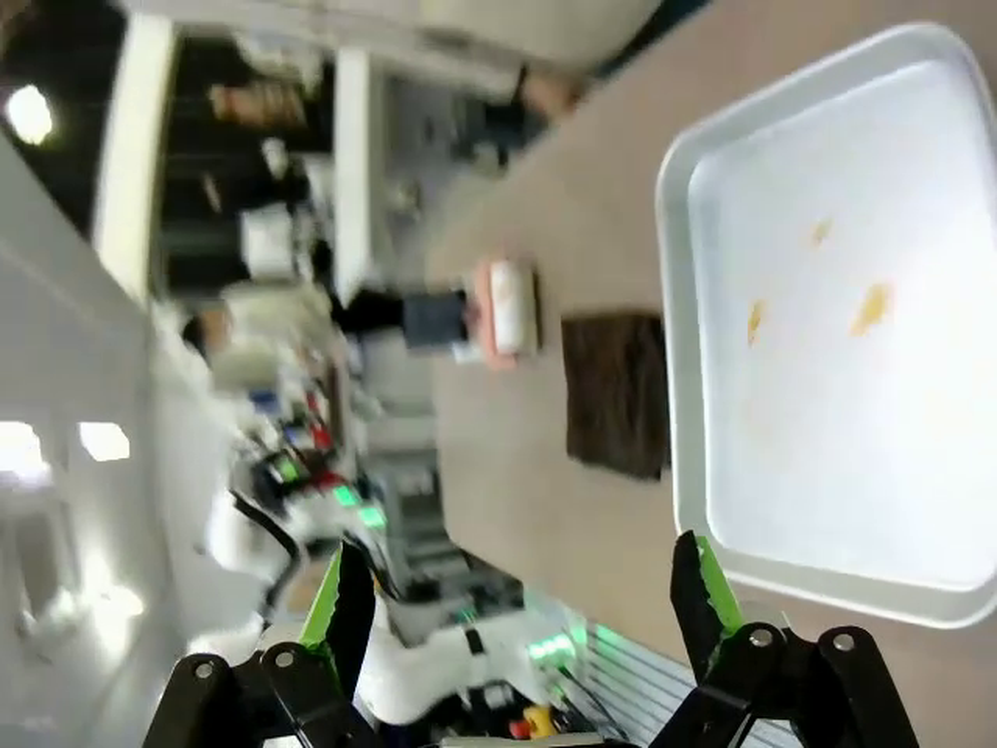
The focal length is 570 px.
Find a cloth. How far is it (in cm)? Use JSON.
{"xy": [616, 391], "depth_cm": 56.4}
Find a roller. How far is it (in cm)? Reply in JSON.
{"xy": [507, 306], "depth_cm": 72.5}
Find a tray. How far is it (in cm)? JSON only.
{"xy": [686, 391], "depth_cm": 46.0}
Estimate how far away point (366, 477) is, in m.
2.507
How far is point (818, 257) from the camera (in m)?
0.344
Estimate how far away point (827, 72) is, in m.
0.293
